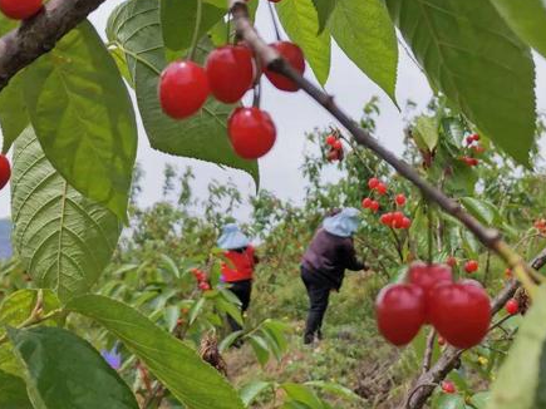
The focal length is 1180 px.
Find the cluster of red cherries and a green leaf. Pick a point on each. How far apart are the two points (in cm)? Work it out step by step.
Cluster of red cherries: at (229, 90), depth ≈ 41.7 cm
Green leaf: at (463, 54), depth ≈ 43.3 cm
Offset in the image plane ≈ 8.6 cm
Depth offset = 43.3 - 41.7 = 1.6 cm
Distance = √(offset in the image plane² + depth offset²) = √(8.6² + 1.6²) = 8.7 cm
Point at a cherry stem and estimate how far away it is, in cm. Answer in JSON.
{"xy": [197, 18], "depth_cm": 43.6}
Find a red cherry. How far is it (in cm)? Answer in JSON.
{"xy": [460, 313], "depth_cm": 37.9}
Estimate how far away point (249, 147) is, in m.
0.417
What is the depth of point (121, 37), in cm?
58.1
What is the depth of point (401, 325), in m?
0.391
